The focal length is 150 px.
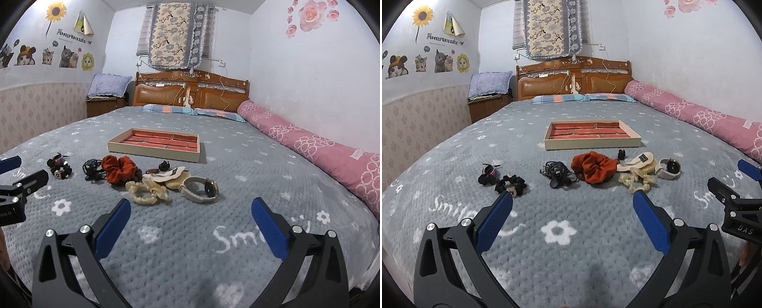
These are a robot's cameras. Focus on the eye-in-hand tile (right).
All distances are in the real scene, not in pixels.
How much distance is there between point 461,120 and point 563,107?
57.85 inches

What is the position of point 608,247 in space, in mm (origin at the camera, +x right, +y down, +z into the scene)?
(50, 134, 166)

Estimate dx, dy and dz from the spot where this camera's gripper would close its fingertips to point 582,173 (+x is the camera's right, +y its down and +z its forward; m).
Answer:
(0.024, 0.016, 0.192)

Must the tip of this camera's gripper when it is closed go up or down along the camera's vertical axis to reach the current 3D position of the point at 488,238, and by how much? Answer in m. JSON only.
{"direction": "down", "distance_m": 0.017}

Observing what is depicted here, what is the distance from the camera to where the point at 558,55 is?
5.916 ft

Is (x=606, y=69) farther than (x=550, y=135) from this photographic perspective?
Yes

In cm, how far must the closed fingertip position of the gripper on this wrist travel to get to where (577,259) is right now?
11.1

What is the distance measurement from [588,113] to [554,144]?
64.2 centimetres

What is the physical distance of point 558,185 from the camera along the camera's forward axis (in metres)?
0.307

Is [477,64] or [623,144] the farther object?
[477,64]

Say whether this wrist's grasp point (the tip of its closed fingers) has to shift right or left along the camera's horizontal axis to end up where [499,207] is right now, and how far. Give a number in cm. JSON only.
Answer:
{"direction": "left", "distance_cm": 4.9}

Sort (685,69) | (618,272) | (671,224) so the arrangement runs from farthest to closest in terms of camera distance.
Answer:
(685,69), (618,272), (671,224)

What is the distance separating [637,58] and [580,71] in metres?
0.907

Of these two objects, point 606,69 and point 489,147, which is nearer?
point 489,147

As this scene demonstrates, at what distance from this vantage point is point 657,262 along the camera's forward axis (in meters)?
0.128

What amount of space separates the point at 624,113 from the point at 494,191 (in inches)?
38.15

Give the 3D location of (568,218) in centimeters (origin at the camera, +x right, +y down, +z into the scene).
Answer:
(-0.5, 11.0, 22.1)

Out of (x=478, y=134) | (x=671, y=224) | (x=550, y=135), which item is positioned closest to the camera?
(x=671, y=224)

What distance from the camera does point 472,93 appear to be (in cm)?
166.1

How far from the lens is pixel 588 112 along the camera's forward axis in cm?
102.8

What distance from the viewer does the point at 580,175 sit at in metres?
0.323

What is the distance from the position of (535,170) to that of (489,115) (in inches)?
73.67

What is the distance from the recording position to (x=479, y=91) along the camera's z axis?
5.469ft

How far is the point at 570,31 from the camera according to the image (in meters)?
1.655

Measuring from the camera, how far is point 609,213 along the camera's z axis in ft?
0.741

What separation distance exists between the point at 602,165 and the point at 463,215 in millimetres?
304

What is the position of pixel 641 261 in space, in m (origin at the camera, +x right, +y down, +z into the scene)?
(0.092, 0.148, 0.136)
